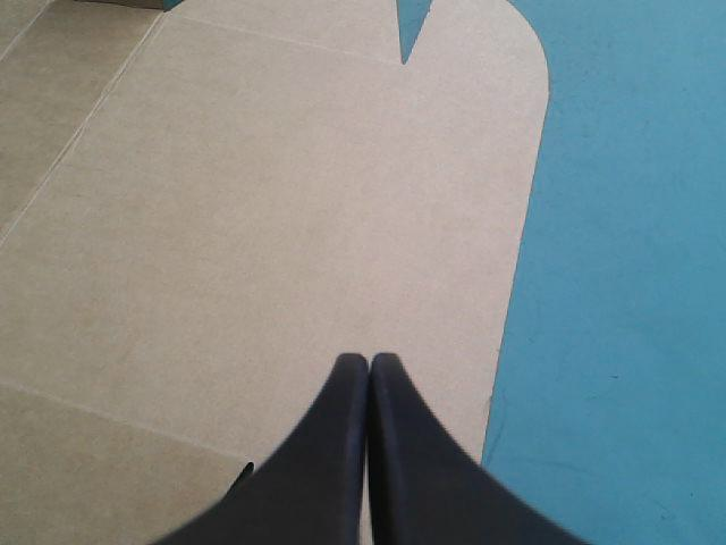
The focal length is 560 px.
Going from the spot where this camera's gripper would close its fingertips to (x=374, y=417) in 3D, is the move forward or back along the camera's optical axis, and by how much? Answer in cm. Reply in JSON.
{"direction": "back", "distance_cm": 2.7}

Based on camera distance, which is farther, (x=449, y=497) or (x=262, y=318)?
(x=262, y=318)

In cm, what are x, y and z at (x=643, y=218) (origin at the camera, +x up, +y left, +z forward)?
(1.6, -16.6, 33.2)

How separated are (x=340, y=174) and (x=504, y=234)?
104mm

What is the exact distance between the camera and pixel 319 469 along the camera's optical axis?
3.00 inches

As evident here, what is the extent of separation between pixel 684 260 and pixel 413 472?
0.30 metres

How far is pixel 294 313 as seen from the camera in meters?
0.30

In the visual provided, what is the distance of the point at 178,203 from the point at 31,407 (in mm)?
129

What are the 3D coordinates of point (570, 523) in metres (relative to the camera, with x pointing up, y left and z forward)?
(-0.123, -0.092, 0.250)

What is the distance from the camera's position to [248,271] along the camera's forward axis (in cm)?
30.9

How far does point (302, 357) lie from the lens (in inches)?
11.23

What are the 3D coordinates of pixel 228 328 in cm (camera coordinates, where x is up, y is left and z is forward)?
(-4.3, 6.9, 29.2)

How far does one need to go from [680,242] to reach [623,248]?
34 mm

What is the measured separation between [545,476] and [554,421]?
0.03 m

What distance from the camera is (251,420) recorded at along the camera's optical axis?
269 millimetres

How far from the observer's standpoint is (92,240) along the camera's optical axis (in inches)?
12.49

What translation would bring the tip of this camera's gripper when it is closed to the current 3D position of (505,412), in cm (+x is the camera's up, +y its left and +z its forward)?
(-4.9, -6.9, 15.1)

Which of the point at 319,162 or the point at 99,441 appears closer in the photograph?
the point at 99,441

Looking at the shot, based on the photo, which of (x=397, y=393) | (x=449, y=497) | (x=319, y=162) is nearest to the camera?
(x=449, y=497)

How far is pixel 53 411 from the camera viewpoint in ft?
0.88

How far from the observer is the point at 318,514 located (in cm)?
6.5

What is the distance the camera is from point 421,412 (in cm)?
9.3

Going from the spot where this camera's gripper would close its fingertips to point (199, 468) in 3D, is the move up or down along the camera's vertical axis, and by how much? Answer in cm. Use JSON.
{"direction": "down", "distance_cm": 6.9}

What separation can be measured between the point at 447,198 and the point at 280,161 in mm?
105

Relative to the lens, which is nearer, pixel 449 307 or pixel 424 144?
pixel 449 307

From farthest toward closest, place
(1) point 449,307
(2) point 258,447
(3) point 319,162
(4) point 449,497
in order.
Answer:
(3) point 319,162 → (1) point 449,307 → (2) point 258,447 → (4) point 449,497

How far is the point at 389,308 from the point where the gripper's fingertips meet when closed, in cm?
17.8
